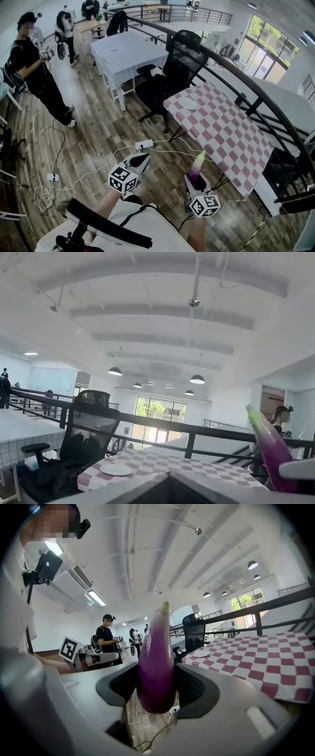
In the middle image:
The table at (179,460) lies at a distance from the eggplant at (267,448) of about ninety-four centimetres.
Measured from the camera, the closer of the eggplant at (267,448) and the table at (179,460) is the eggplant.
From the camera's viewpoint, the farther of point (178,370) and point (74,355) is point (178,370).
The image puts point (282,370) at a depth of two hundred eighteen centimetres.
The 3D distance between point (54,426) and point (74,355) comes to four hundred thirty-four centimetres.
